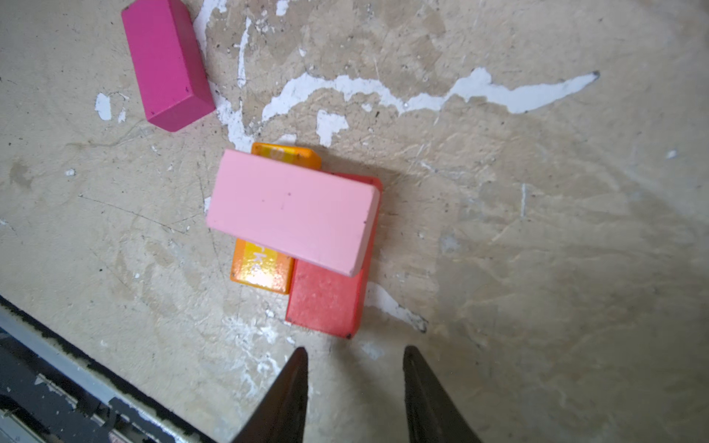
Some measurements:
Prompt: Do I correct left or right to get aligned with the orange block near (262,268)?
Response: I'd say left.

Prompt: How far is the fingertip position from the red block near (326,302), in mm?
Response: It's 23 millimetres.

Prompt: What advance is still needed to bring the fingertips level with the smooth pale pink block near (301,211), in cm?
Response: The smooth pale pink block near (301,211): 1.7 centimetres.

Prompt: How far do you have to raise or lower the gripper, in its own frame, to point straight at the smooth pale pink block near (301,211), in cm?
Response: It's 5.1 centimetres up in the gripper's frame.

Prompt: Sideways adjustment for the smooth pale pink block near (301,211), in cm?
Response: Best guess: 1.7 centimetres left.

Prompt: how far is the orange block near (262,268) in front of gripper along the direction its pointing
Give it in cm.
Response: 2.4 centimetres more.

